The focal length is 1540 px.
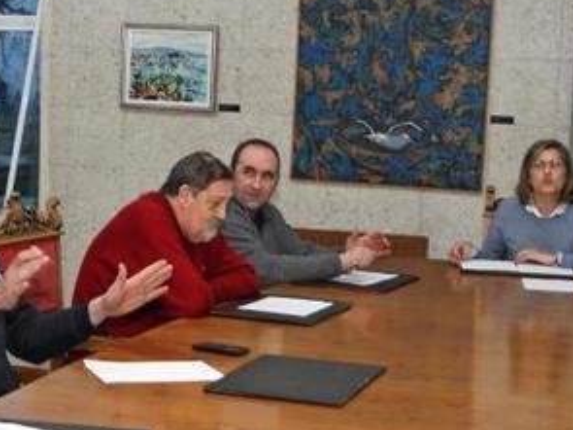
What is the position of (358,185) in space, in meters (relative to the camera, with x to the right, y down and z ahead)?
(0.38, -0.15, 8.28)

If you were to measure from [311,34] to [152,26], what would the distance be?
90 cm

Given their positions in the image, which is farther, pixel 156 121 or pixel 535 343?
pixel 156 121

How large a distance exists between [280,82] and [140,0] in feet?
2.99

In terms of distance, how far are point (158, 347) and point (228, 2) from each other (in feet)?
15.3

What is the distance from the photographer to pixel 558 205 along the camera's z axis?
263 inches

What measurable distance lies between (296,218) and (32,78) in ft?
5.88

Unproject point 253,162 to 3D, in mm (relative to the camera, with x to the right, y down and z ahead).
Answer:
(-128, -199, 5896)

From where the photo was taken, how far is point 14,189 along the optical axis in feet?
29.3

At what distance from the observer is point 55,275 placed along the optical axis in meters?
5.19

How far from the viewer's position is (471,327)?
4.60 m

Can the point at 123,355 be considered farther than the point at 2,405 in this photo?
Yes

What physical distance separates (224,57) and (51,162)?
1.17 meters

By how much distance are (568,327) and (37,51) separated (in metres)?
4.88

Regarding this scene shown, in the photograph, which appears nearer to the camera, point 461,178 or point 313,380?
point 313,380

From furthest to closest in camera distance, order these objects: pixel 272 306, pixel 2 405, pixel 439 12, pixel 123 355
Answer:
pixel 439 12
pixel 272 306
pixel 123 355
pixel 2 405

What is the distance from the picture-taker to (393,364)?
153 inches

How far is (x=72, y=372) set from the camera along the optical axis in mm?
3522

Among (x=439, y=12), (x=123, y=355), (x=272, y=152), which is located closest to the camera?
(x=123, y=355)

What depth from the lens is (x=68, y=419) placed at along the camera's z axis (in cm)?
301

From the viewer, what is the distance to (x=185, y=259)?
4696 millimetres

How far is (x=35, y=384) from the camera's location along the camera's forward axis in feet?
11.0

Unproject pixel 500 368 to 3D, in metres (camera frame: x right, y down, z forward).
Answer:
(0.53, 0.39, 3.90)
